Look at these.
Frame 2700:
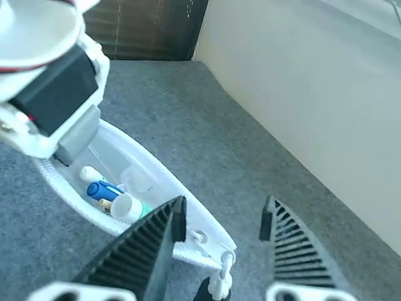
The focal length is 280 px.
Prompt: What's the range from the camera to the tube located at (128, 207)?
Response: 202 mm.

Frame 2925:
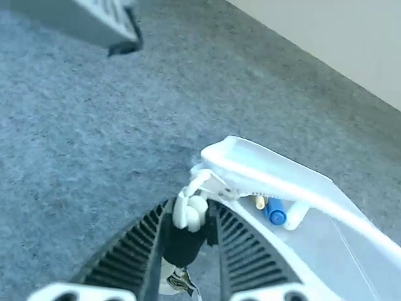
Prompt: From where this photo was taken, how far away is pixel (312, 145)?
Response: 354 mm.

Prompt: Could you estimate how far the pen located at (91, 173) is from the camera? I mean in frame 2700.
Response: 208 mm.

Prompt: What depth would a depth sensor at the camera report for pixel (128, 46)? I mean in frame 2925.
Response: 166 mm.

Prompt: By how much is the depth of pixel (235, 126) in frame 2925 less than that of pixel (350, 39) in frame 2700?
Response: 70 mm.

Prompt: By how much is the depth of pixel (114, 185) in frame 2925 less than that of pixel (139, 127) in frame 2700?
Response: 201 mm.

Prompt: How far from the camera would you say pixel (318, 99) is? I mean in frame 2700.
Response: 471 mm.

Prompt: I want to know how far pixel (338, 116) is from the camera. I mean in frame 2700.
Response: 447 mm.

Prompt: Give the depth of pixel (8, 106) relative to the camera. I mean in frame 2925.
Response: 285 mm.

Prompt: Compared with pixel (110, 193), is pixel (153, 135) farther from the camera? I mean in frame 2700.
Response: Yes.

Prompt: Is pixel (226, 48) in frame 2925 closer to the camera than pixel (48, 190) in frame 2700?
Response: No.

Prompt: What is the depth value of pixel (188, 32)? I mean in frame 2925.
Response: 419 mm.

